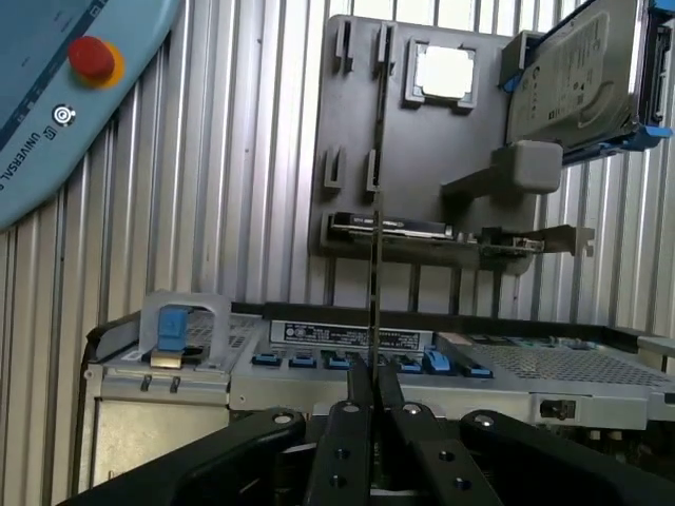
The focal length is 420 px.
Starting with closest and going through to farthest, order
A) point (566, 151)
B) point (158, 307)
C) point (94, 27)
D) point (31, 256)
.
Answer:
point (158, 307)
point (566, 151)
point (94, 27)
point (31, 256)

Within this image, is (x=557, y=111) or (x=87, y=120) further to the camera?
(x=87, y=120)

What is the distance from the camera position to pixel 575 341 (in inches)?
14.45

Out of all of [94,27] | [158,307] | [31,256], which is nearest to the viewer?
[158,307]

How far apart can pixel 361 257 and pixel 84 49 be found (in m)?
0.270

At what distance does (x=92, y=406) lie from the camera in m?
0.205

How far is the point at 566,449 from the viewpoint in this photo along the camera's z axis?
8.7 centimetres

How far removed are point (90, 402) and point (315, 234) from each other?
220 mm

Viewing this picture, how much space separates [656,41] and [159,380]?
329 millimetres

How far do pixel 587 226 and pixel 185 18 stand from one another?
0.422 metres

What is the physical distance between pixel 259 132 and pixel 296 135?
33mm

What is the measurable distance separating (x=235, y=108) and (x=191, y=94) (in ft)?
0.134

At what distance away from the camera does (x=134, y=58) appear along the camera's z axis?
1.073 feet

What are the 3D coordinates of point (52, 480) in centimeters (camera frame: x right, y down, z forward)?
(-25.0, 19.6, 36.1)

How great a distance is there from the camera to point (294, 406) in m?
0.210

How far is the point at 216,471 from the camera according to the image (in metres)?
0.084

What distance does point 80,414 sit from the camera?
206 millimetres

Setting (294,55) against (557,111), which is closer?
(557,111)

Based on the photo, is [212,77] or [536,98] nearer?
[536,98]

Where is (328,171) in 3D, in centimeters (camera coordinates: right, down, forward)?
(-0.7, -7.4, 35.3)

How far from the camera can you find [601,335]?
0.378 m

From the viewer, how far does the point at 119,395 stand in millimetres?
206

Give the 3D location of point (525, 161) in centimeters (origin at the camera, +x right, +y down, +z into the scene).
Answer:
(11.0, -5.6, 24.1)
